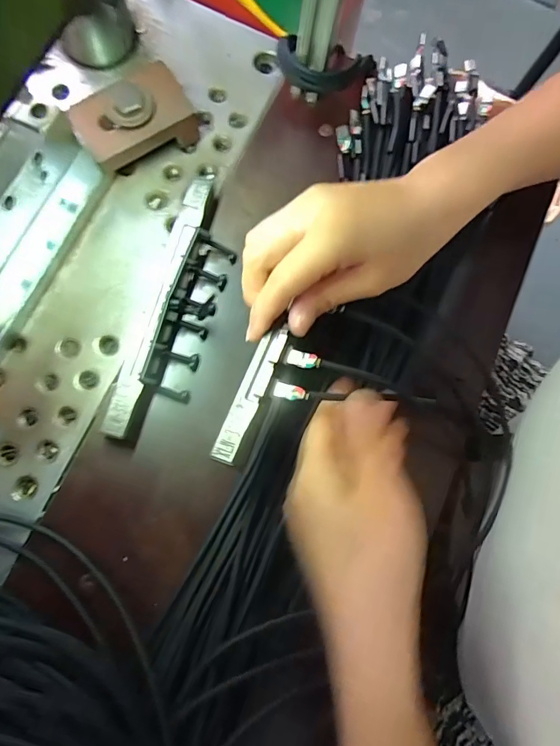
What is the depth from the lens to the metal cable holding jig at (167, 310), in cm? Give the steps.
Edge pixels: (214, 176), (116, 441)
True size across the line of sight ≈ 18.4 cm
Size in the image = √((214 − 116)² + (441 − 176)²) = 283 px
Focal length ≈ 430 px
Depth = focal length × true size ÷ size in the image = 430 × 18.4 ÷ 283 = 28.0 cm
